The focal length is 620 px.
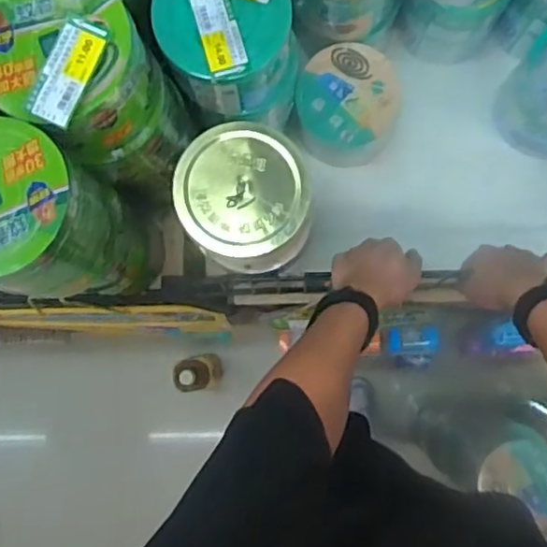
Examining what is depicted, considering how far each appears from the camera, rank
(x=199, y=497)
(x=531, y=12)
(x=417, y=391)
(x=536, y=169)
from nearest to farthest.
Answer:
(x=199, y=497)
(x=531, y=12)
(x=536, y=169)
(x=417, y=391)

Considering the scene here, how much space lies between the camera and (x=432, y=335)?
90.4 cm

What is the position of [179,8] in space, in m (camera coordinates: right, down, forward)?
(-0.090, -0.255, 0.593)

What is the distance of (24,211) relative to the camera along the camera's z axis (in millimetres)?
499

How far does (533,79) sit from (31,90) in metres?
0.53

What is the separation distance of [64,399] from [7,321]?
1.19 metres

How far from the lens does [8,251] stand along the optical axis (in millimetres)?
491

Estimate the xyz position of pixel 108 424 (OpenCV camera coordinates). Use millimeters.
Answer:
(-568, 519, 2166)

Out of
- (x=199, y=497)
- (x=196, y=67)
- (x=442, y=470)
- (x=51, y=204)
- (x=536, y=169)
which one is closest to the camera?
(x=199, y=497)

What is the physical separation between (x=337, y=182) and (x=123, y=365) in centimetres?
140.3

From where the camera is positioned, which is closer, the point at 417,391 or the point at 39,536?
the point at 417,391

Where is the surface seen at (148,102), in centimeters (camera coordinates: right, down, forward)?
(-12.0, -16.4, 59.1)

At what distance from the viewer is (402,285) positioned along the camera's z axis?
671 millimetres

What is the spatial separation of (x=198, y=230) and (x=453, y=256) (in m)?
0.43

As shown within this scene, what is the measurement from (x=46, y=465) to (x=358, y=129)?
1.71 meters

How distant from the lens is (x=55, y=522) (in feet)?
6.66

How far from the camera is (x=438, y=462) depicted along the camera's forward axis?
1.16 m

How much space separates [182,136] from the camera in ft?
2.30

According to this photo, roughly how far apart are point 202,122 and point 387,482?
44.5 cm

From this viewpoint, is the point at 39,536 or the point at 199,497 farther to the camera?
the point at 39,536

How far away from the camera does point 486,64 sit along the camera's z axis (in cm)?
86.1

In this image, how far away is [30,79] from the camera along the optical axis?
0.51 m
